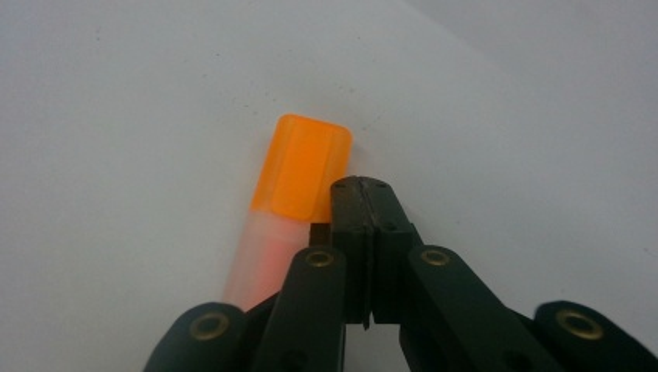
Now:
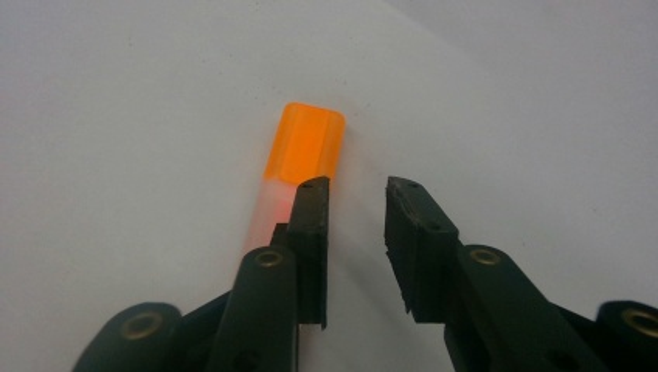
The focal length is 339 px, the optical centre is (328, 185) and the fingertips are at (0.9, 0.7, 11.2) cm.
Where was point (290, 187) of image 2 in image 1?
[283, 221]
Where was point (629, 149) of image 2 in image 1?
out of view
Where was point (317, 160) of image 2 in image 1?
[318, 187]
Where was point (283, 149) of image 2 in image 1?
[275, 172]
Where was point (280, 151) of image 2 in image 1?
[271, 174]
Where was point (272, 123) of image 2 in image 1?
[264, 138]
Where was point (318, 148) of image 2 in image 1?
[320, 171]
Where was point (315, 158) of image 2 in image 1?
[316, 185]
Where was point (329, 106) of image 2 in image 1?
[333, 119]
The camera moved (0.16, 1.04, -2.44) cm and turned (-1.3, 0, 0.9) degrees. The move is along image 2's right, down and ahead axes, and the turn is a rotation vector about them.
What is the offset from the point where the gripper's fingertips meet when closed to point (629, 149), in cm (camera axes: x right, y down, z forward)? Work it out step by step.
Same point in image 1: out of view, so can't triangulate
Depth by eye ~ 15.9 cm
Right of the camera ~ 14.3 cm
Down from the camera ~ -1.7 cm
From the fingertips = (right, down, depth) - fingertips = (14.3, -1.7, 15.9) - (0.9, 0.7, 11.2) = (13.4, -2.4, 4.7) cm
Between the fingers? no
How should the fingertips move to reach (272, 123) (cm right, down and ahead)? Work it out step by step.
Same point in image 1: (264, 138)
Lens distortion: small
Without the rotation = (264, 138) rotated by (1.3, 0, -0.9) degrees = (263, 131)
Disparity in x = 263 - 272 = -9 px, too small to triangulate
Depth by eye ~ 14.7 cm
Right of the camera = (x - centre x) * depth / focal length = (272 - 328) * 14.7 / 339 = -2.4 cm
Down from the camera = (y - centre y) * depth / focal length = (123 - 185) * 14.7 / 339 = -2.7 cm
From the fingertips = (right, down, depth) - fingertips = (-2.4, -2.7, 14.7) - (0.9, 0.7, 11.2) = (-3.3, -3.4, 3.5) cm
Between the fingers? no
